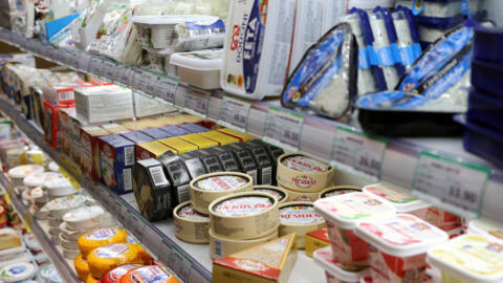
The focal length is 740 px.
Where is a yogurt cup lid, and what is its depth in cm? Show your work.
Location: (400, 235)
Endpoints: (355, 232), (447, 238)
Size in the image = √((447 - 355)² + (238 - 232)²) = 92 px
Real size ≈ 11.2 cm
Distance = focal length · real size / size in the image = 740 · 11.2 / 92 = 90.1 cm
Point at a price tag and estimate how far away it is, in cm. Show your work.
Location: (451, 183)
Endpoints: (416, 170), (483, 196)
Size in the image = √((483 - 416)² + (196 - 170)²) = 72 px
Real size ≈ 7.2 cm
Distance = focal length · real size / size in the image = 740 · 7.2 / 72 = 74.0 cm
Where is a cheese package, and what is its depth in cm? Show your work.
Location: (244, 215)
Endpoints: (210, 217), (278, 213)
Size in the image = √((278 - 210)² + (217 - 213)²) = 68 px
Real size ≈ 10.7 cm
Distance = focal length · real size / size in the image = 740 · 10.7 / 68 = 116.4 cm
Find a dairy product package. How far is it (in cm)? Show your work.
Location: (325, 75)
Endpoints: (308, 111), (350, 26)
Size in the image = √((350 - 308)² + (111 - 26)²) = 95 px
Real size ≈ 11.6 cm
Distance = focal length · real size / size in the image = 740 · 11.6 / 95 = 90.4 cm
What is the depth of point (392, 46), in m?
0.94
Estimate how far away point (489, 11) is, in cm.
99.1
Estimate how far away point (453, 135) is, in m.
0.80
